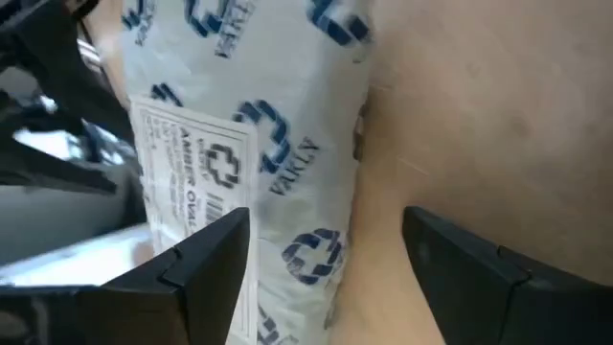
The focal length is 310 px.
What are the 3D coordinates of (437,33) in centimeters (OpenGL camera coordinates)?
(3.7, 3.9, -8.7)

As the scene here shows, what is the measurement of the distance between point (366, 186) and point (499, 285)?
0.198ft

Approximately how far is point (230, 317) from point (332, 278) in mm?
48

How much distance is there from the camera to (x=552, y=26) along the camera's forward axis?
2.71 inches

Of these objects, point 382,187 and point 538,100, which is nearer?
point 538,100

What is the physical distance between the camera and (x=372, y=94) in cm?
10.7

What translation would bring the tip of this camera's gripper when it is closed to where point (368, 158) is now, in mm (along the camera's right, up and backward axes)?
(12, 24, -5)

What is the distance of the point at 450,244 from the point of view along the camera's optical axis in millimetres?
79

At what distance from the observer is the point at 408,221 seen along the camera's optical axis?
0.10 m

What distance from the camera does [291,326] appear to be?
130 mm

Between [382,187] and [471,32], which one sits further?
[382,187]

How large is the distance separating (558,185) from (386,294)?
0.07 meters

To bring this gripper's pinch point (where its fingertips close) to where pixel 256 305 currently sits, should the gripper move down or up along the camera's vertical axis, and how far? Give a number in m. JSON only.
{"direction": "down", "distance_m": 0.036}

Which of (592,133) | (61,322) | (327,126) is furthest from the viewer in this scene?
(327,126)

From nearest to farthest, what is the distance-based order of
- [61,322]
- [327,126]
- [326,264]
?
[61,322] → [327,126] → [326,264]

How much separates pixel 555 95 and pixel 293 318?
11.5cm

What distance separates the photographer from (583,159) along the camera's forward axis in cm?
7.0

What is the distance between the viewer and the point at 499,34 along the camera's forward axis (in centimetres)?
7.6

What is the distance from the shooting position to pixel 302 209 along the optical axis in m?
0.11

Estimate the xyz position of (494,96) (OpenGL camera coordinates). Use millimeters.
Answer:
(49, 20, -80)

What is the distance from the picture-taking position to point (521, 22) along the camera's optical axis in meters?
0.07

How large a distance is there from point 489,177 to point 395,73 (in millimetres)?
42

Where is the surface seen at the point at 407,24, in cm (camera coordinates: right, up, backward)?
(3.0, 4.4, -9.2)

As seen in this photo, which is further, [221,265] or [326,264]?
[326,264]

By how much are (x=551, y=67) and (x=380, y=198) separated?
0.06 meters

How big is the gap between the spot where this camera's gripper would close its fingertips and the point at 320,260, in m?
0.02

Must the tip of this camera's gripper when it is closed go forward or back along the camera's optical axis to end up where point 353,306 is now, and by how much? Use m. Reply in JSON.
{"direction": "forward", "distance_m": 0.030}
